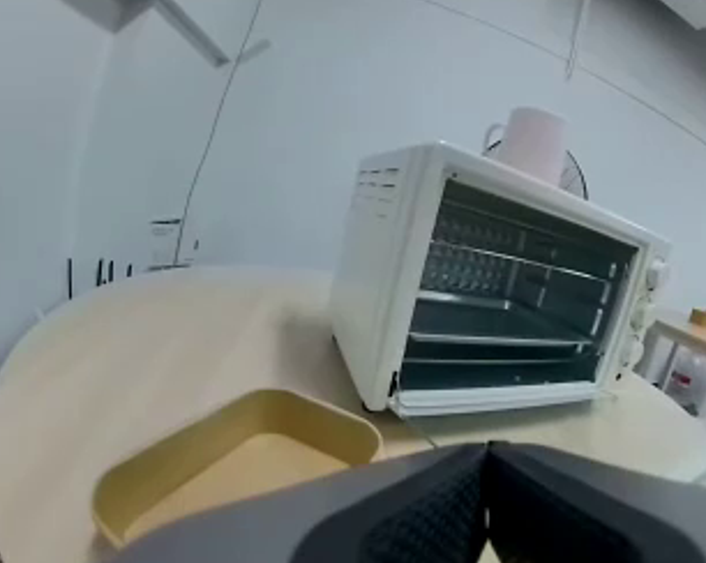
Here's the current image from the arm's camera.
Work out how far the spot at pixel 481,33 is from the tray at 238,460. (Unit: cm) 214.1
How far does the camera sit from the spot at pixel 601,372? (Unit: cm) 40.5
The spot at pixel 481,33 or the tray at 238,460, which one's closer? tray at 238,460
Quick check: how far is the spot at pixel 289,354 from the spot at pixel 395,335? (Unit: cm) 19.5
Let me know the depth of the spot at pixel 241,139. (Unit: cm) 175.7
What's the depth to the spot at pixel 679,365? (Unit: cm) 181.8
